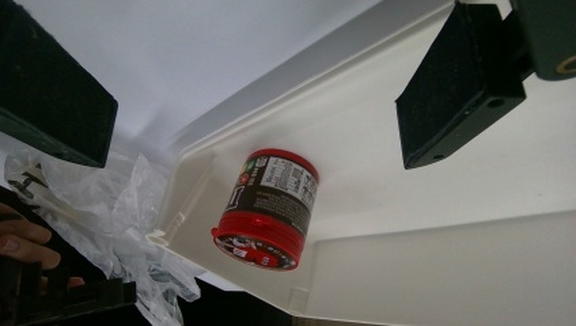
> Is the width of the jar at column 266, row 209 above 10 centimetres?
No
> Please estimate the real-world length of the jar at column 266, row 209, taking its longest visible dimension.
8.9 centimetres
